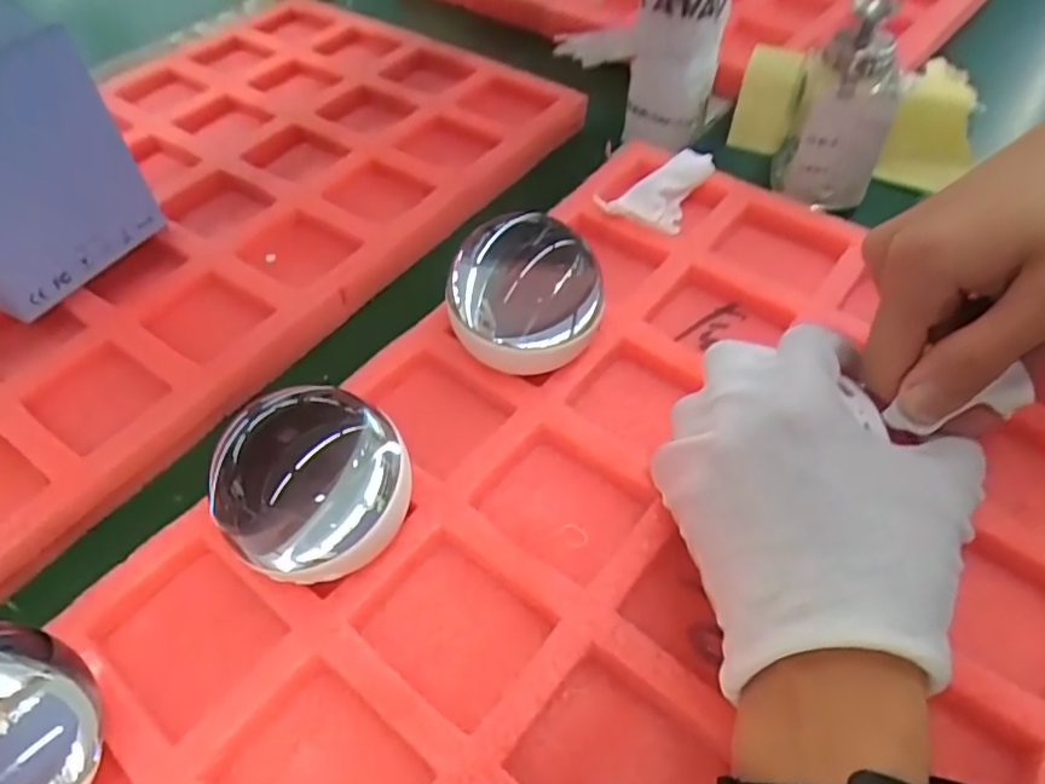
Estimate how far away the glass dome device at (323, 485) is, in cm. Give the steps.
Edge pixels: (208, 484), (412, 484)
Actual size ≈ 8.3 cm
Size in the image = 412 - 208 = 204 px
Focal length ≈ 700 px
Distance from the camera = focal length × actual size / size in the image = 700 × 8.3 / 204 = 28.5 cm
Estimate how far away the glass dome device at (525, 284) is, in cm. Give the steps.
Edge pixels: (526, 211), (526, 376)
Actual size ≈ 8.1 cm
Size in the image = 376 - 211 = 165 px
Distance from the camera = focal length × actual size / size in the image = 700 × 8.1 / 165 = 34.4 cm
